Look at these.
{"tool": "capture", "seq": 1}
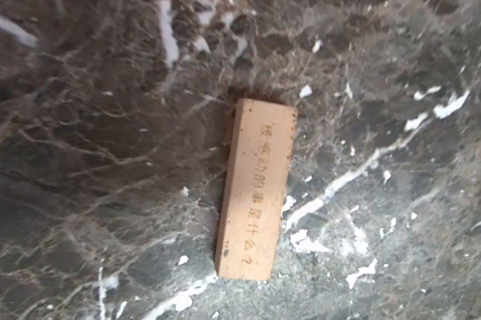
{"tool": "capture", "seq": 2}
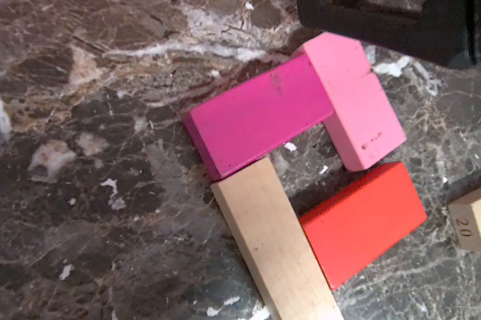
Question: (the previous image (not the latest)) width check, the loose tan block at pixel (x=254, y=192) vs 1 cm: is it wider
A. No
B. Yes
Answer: B

